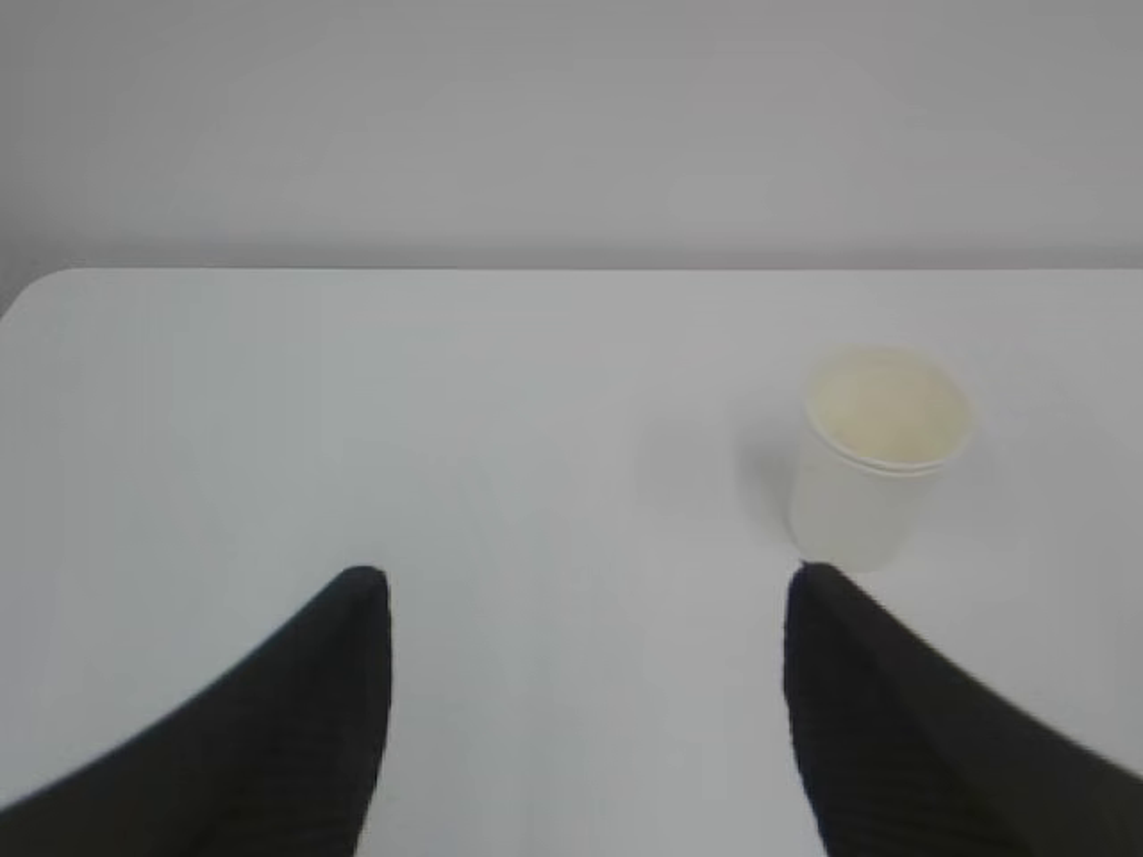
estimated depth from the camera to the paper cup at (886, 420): 39.9 centimetres
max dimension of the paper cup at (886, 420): 10.1 centimetres
